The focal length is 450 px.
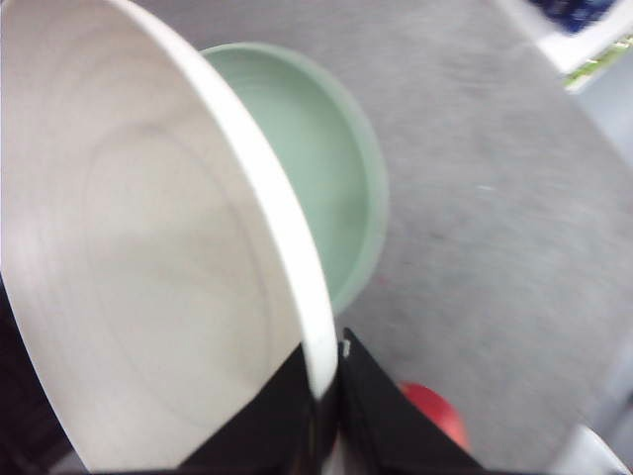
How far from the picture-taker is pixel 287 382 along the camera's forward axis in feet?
0.308

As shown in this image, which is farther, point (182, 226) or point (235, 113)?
point (182, 226)

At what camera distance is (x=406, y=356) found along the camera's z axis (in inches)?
16.61

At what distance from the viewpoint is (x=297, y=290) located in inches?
3.58

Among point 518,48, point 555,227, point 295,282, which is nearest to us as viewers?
point 295,282

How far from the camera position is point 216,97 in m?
0.091

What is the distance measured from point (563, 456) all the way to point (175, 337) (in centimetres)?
42.7

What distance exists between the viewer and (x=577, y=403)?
18.52 inches

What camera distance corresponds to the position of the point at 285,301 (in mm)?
132

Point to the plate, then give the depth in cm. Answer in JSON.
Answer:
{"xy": [149, 248], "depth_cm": 16.9}

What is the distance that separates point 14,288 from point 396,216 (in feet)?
1.125

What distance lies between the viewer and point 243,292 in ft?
0.475

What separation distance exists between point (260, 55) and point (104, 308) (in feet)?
0.564

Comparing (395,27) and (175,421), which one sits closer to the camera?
(175,421)

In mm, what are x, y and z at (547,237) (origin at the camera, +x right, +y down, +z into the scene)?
(264, 1, 546)

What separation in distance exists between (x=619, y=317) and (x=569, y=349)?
3.94 inches

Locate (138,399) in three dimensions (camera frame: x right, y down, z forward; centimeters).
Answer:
(-8.4, 7.2, 20.0)

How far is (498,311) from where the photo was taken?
48.0 centimetres
